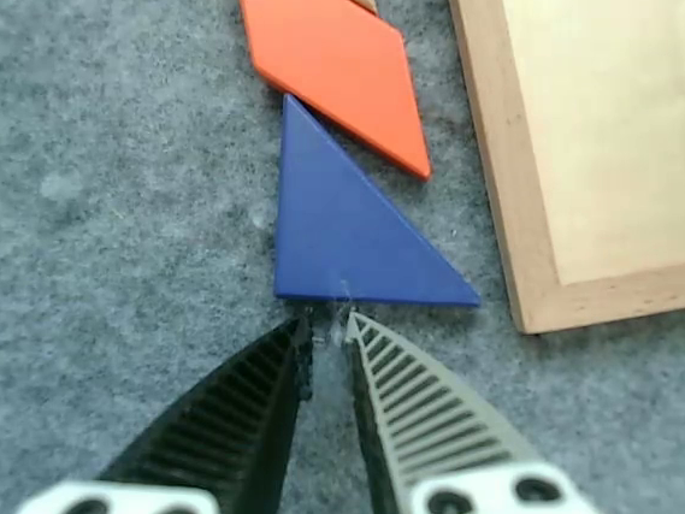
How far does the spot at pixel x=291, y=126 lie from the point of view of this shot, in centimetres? The camera is 12.5 cm from the spot at pixel x=291, y=126.
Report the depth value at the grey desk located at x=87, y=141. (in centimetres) Estimated at 13.7 cm.
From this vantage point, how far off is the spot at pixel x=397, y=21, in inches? Depth: 5.3 in.
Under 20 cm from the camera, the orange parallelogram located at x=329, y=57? yes
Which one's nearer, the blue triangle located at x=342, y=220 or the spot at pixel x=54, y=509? Closer: the spot at pixel x=54, y=509
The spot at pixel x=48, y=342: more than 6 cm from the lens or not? yes
